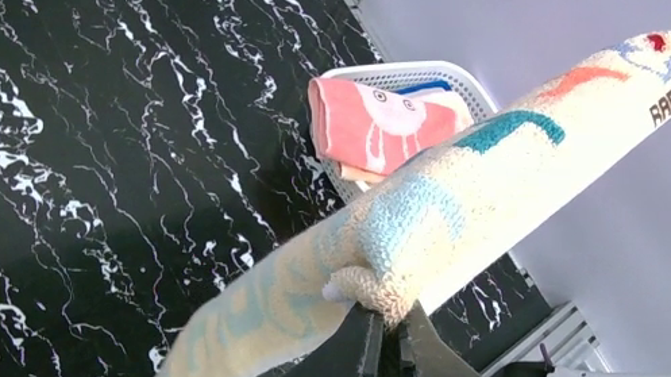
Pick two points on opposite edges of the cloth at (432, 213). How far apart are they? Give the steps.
True size ≈ 3.2 cm
Edge pixels: (402, 167), (461, 256)
Size in the image = √((461 - 402)² + (256 - 167)²) = 107 px
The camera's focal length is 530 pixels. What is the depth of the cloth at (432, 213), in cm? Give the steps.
Distance = focal length × true size / size in the image = 530 × 3.2 / 107 = 15.9 cm
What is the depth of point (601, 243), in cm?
87.4
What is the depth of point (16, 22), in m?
0.638
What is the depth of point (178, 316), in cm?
59.0
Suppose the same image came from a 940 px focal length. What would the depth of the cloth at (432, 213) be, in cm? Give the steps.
Distance = focal length × true size / size in the image = 940 × 3.2 / 107 = 28.1 cm
